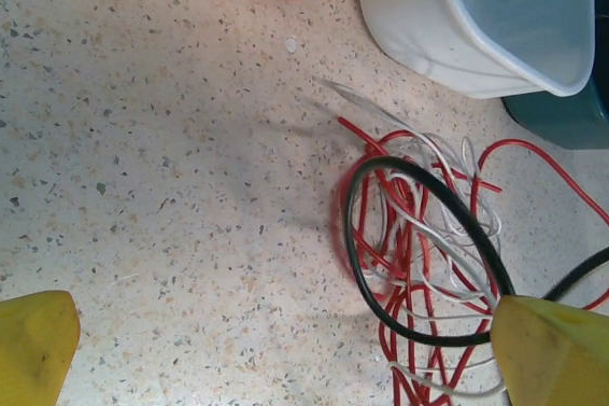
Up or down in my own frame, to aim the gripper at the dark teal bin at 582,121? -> Move the gripper down.
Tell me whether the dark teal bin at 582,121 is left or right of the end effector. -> right
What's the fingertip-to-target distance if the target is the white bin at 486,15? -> Something like 0.309 m.
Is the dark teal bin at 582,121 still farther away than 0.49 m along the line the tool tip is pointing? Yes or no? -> no
